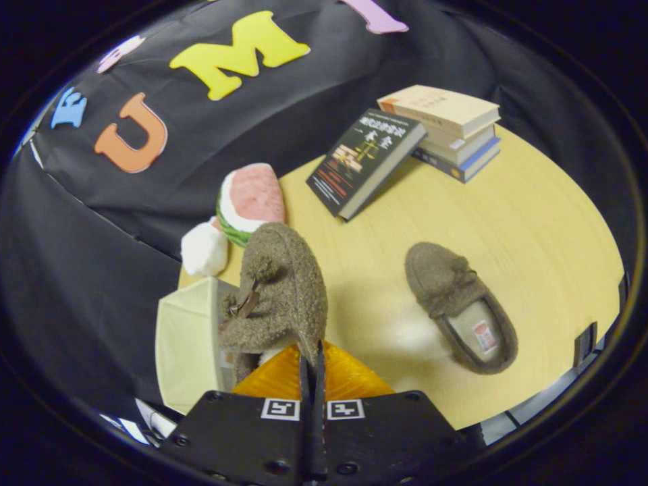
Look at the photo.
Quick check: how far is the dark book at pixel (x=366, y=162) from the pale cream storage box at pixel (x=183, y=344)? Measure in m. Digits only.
0.555
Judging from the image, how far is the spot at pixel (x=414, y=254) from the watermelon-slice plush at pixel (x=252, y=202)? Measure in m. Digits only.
0.341
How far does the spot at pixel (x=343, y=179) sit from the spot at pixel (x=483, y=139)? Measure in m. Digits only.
0.328
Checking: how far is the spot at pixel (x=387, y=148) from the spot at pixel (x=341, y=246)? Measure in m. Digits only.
0.236
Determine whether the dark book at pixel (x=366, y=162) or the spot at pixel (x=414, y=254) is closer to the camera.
spot at pixel (x=414, y=254)
